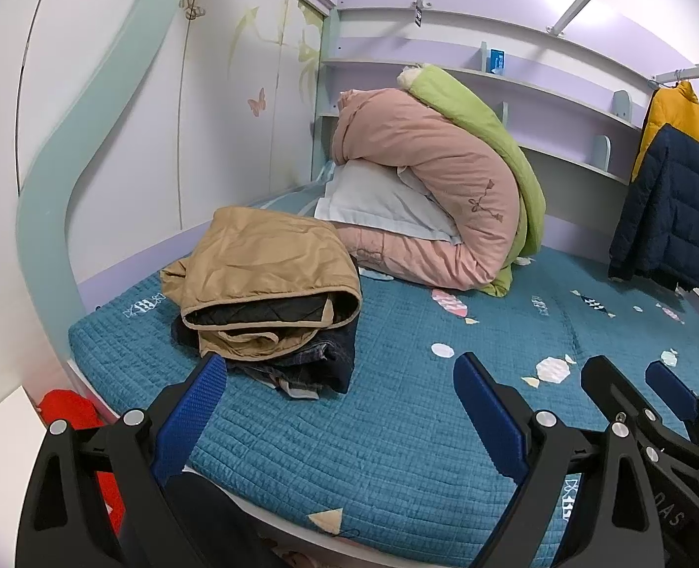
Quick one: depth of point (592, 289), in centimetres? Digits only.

80.8

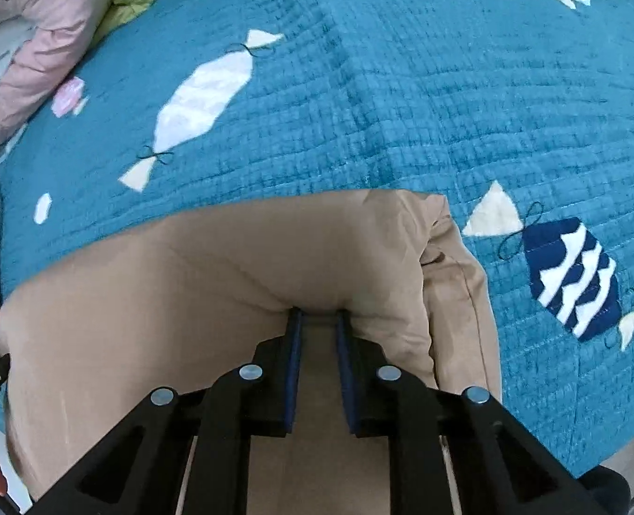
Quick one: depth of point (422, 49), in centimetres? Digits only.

15.4

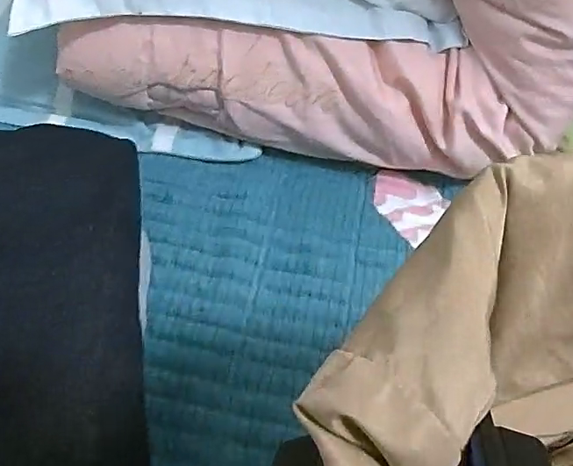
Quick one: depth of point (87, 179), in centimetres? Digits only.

30.9

